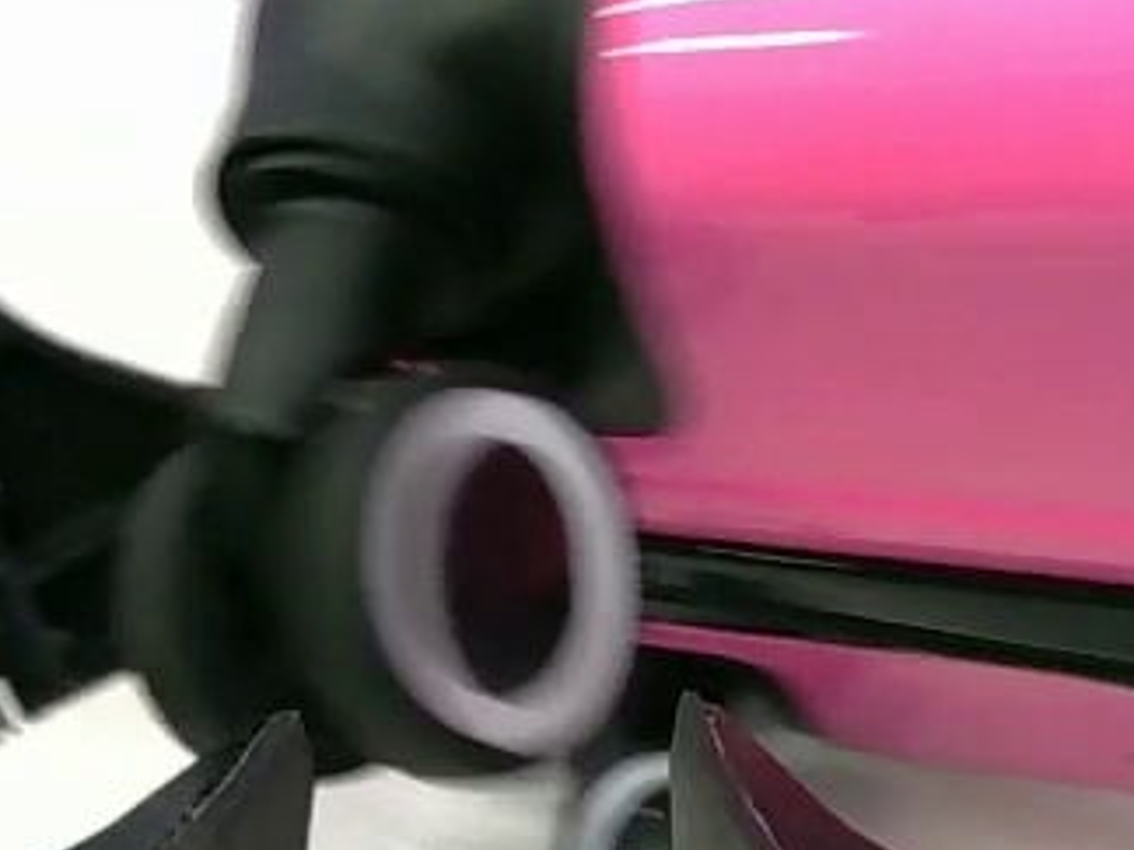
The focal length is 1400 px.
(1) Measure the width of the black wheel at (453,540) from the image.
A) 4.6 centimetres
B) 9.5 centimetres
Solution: A)
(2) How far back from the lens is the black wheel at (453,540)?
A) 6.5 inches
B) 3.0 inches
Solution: A)
